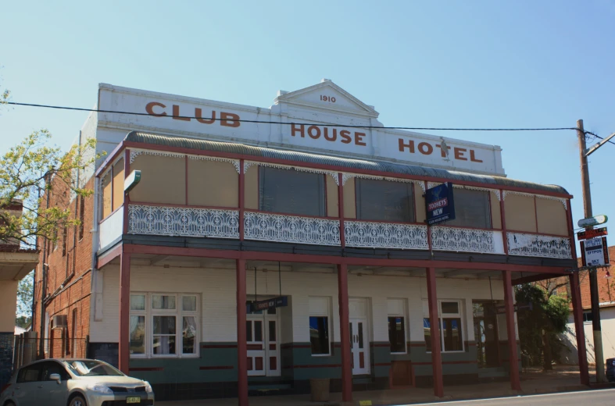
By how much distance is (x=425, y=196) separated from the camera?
21406 mm

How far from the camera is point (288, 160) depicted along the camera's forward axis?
63.4 ft

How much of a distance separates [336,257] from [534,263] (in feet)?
25.5

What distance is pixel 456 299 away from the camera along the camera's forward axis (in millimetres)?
25812

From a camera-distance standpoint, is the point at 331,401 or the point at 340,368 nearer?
the point at 331,401

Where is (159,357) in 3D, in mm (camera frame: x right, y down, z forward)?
(-4312, 4505, 19719)

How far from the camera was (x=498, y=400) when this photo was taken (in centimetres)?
1791

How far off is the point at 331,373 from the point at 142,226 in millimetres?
8757

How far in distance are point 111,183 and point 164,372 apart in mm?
5634

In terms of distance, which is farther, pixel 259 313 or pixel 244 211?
pixel 259 313

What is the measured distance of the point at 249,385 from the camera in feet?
68.4

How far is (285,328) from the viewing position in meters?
22.2

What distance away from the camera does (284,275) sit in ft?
72.8

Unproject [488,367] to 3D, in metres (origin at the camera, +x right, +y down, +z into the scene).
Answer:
(6.95, 6.33, 26.12)

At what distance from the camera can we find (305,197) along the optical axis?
1998cm

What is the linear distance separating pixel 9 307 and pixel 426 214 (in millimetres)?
13107

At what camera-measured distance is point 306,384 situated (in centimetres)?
2166

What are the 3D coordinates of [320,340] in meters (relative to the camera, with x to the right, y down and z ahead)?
(0.42, 4.61, 22.67)

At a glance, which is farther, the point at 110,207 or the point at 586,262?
the point at 586,262

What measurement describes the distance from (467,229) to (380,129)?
6218 mm

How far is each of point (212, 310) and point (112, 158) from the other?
5578 millimetres
